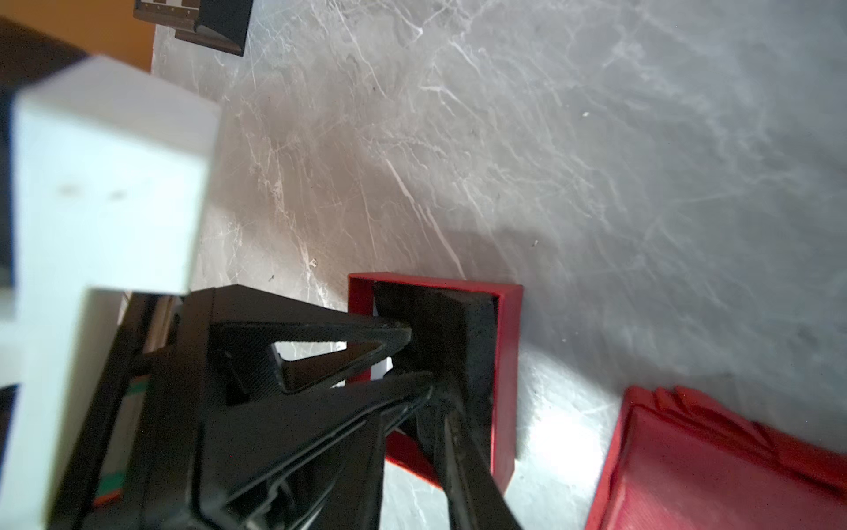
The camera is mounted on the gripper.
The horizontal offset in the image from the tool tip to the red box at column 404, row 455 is 0.2 inches left.
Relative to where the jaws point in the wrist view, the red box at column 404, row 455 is 2.0 inches down.
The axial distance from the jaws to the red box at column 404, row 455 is 0.9 inches.
